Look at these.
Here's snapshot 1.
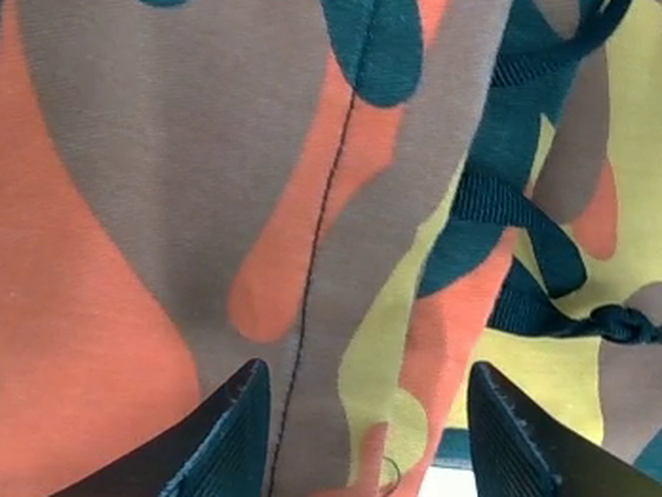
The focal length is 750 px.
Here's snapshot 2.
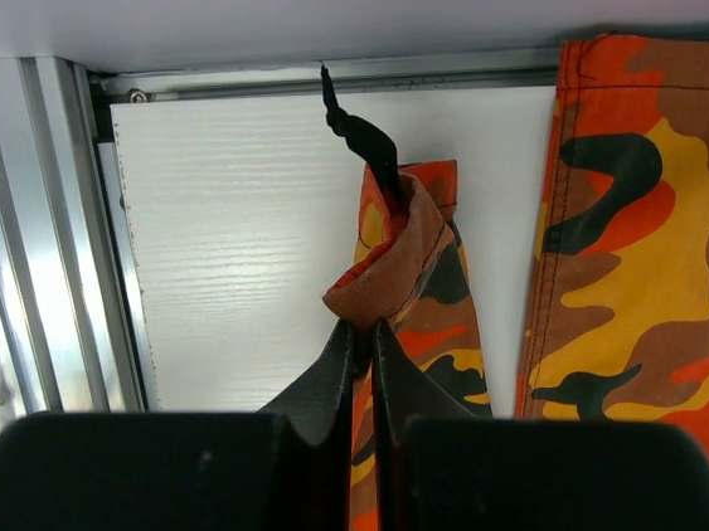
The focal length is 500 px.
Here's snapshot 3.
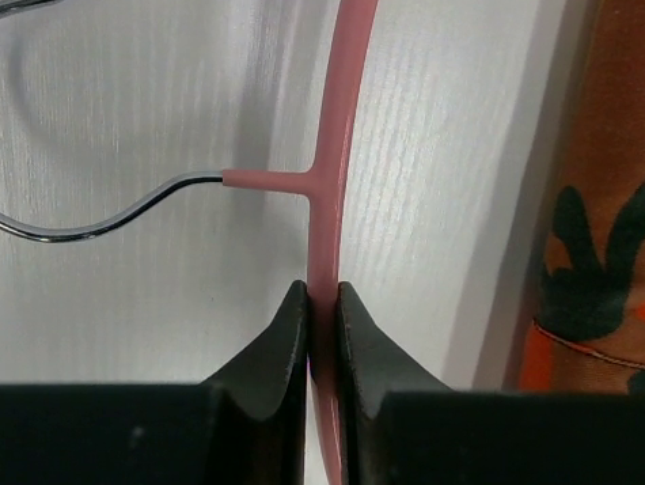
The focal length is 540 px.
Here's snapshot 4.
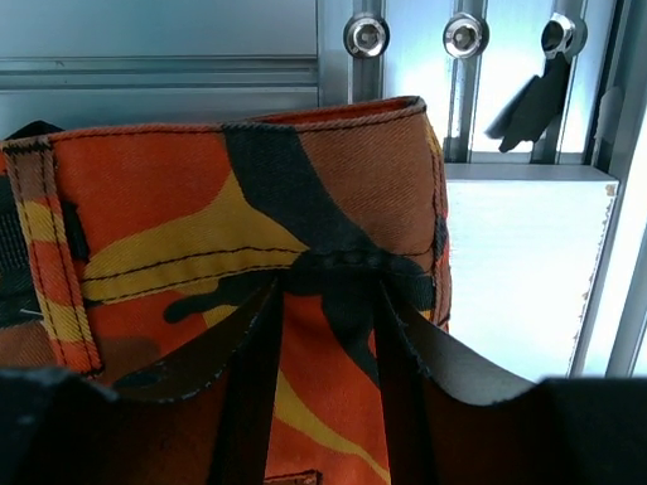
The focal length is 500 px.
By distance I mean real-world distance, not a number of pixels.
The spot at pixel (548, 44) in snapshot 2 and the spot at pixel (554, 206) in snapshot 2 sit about 95 millimetres from each other.
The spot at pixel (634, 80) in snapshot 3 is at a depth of 143 millimetres.
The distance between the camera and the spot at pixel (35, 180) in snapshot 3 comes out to 132 millimetres.
